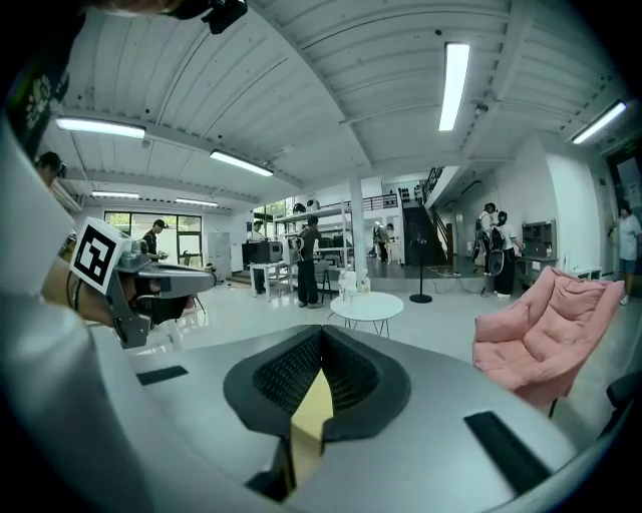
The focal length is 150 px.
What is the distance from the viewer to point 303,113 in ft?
5.402

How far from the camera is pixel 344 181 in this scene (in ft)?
11.401

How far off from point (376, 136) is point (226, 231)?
5789mm

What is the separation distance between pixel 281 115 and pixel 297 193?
8.295ft

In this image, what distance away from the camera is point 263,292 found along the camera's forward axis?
3.581 meters

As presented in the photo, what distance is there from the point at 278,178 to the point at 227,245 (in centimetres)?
372.7

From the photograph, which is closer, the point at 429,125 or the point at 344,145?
the point at 429,125

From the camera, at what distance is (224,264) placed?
5370 millimetres

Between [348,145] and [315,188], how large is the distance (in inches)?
61.73

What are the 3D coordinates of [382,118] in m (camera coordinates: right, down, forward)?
(0.899, -1.943, 1.706)

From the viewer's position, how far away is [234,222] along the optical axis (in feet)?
18.254

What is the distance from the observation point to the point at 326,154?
273.1 centimetres

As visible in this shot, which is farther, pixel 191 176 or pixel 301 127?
pixel 191 176

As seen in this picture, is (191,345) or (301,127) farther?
(301,127)

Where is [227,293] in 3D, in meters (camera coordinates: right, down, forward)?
(-2.525, 1.118, 3.643)

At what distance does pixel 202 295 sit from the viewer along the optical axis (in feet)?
11.416

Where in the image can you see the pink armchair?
(547, 337)

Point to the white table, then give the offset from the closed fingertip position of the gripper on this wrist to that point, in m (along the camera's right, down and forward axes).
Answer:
(366, 307), offset (0.295, 0.297, 0.799)

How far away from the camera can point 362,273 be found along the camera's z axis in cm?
313.3
